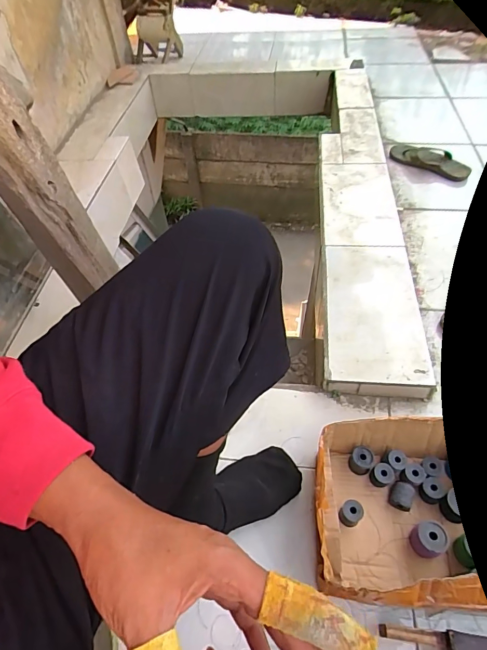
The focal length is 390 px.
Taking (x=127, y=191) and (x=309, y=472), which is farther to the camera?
(x=127, y=191)

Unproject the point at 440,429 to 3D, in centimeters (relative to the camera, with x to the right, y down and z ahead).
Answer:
(32.7, 17.4, 64.5)

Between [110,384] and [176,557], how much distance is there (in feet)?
0.520

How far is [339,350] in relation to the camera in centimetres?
79.6

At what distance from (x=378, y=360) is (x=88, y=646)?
0.637 m

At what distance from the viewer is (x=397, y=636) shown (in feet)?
1.689

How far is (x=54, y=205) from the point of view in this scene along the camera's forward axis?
26.28 inches

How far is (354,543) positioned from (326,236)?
72.4 cm

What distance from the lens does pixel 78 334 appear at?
0.362m

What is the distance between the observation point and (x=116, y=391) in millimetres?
344

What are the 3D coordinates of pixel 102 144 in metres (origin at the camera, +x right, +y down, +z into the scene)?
(-0.513, -0.654, 1.405)

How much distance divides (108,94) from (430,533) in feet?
6.423

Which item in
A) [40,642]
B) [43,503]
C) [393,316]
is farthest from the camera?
[393,316]

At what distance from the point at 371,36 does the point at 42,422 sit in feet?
9.233

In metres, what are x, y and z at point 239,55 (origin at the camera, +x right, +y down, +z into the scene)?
(-0.028, -1.679, 2.418)

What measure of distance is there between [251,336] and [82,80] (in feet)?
5.570

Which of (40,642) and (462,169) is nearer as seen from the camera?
(40,642)

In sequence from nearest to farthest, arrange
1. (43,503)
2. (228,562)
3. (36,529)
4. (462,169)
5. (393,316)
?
(228,562)
(43,503)
(36,529)
(393,316)
(462,169)

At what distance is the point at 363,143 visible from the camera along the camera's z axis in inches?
51.89

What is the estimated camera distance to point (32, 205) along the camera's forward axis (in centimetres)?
64.8

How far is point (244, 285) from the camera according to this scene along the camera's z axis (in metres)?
0.356

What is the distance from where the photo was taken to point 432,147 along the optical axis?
127.7 centimetres

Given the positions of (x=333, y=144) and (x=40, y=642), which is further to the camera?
(x=333, y=144)
